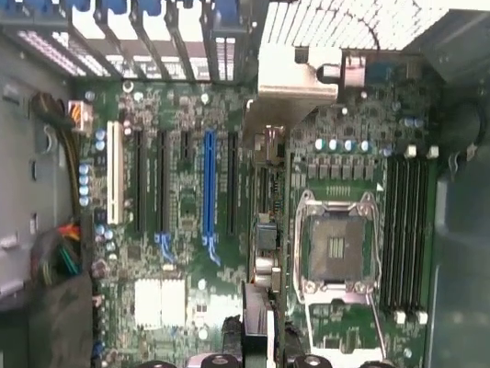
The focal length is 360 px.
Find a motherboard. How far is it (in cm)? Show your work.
Position in the image: (197, 212)
Endpoints: (95, 224), (432, 217)
Apparent size = √((432 − 95)² + (224 − 217)²) = 337 px
Physical size ≈ 30.4 cm
Depth = focal length × physical size ÷ apparent size = 360 × 30.4 ÷ 337 = 32.5 cm
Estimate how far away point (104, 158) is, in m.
0.31
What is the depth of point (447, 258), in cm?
31.3
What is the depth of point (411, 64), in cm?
29.5
